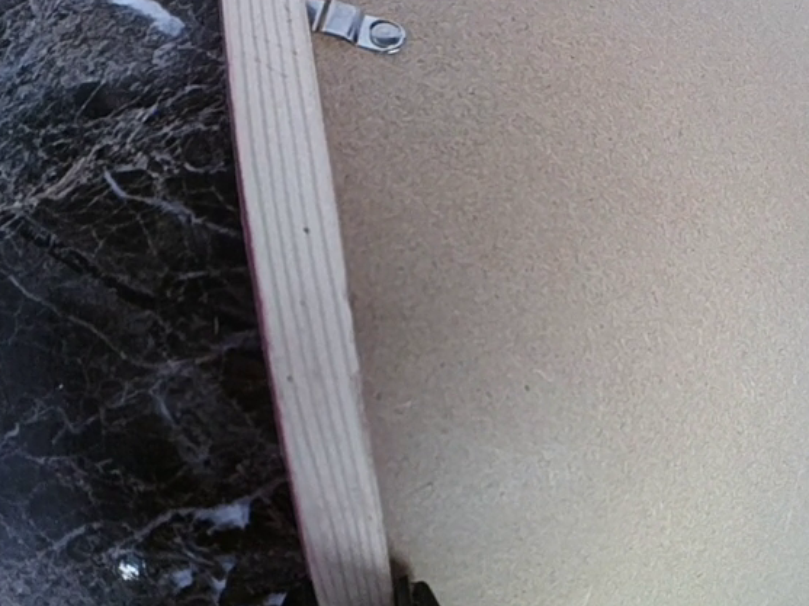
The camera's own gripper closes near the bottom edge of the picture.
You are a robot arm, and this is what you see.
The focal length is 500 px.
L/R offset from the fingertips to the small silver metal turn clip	0.2 in left
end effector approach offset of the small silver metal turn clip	1.8 in
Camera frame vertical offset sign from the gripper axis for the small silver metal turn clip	Up
